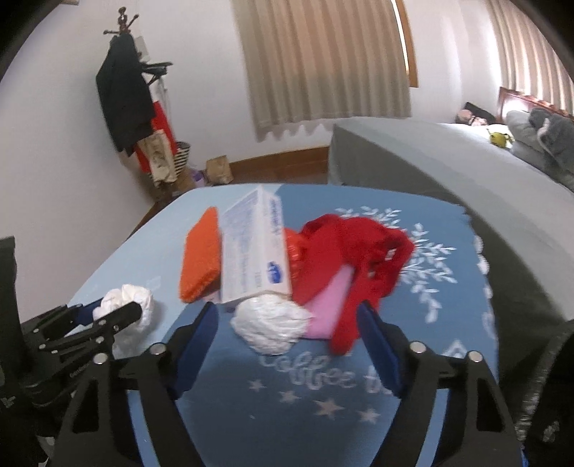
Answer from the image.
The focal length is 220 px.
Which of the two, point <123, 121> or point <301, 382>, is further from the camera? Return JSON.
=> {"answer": "point <123, 121>"}
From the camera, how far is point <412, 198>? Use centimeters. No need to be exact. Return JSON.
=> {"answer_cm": 31}
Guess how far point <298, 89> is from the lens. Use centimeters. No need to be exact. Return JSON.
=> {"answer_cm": 157}
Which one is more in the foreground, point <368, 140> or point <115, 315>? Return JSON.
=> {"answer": "point <115, 315>"}
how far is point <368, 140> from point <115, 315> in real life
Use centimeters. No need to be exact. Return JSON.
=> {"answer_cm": 113}
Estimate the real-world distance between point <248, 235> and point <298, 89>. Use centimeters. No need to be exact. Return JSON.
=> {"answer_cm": 192}
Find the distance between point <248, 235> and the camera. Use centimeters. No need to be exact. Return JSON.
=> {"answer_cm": 19}
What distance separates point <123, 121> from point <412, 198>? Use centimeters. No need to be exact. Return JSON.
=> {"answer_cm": 130}
